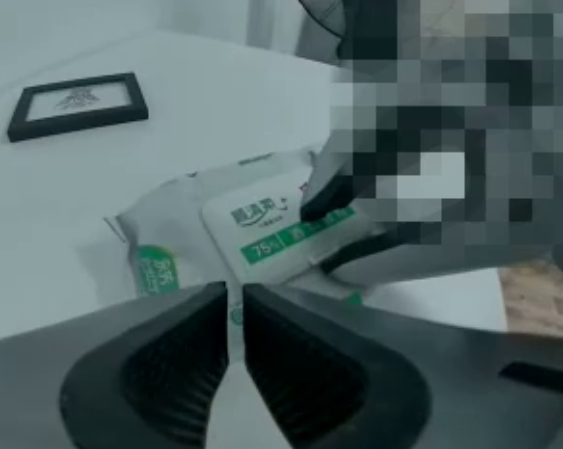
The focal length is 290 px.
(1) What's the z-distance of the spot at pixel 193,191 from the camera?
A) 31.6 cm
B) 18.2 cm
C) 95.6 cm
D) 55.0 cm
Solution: B
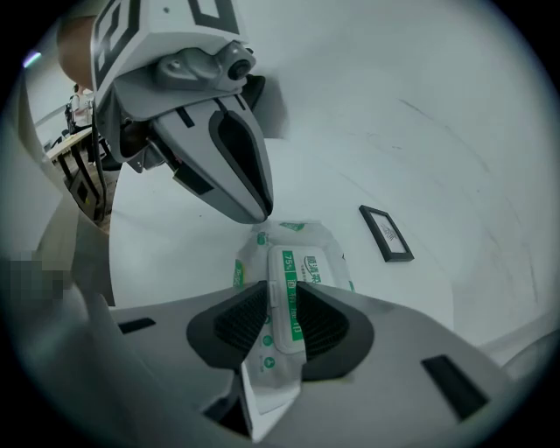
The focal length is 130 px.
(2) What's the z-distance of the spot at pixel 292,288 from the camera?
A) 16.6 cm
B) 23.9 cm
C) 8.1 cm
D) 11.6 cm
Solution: D
